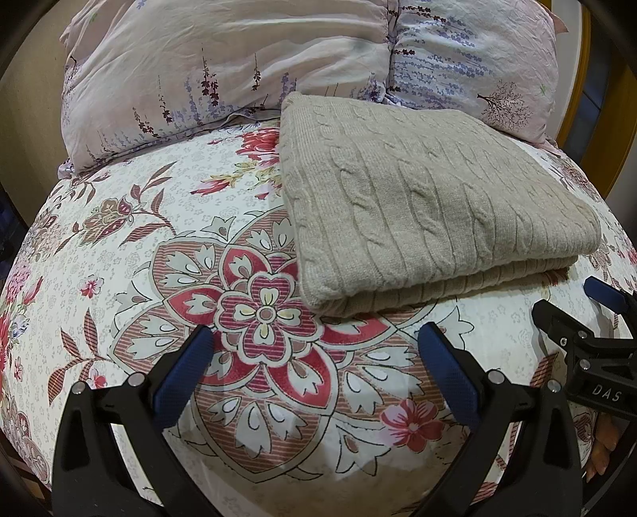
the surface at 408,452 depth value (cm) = 7.5
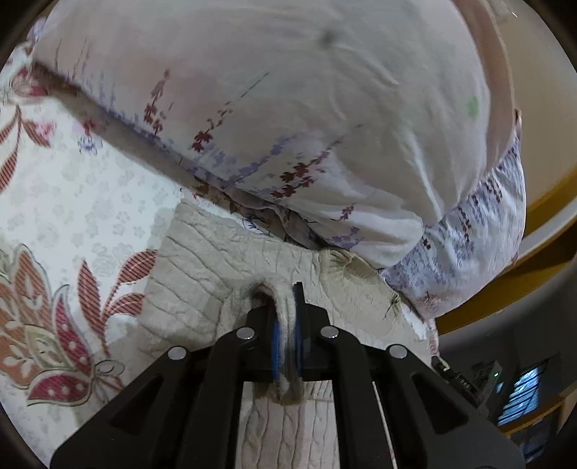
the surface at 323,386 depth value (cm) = 14.9
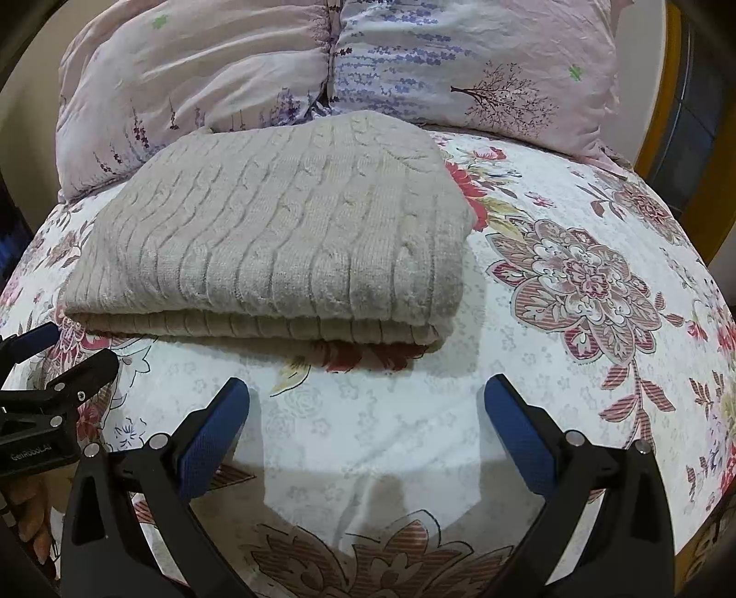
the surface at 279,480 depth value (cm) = 8.7
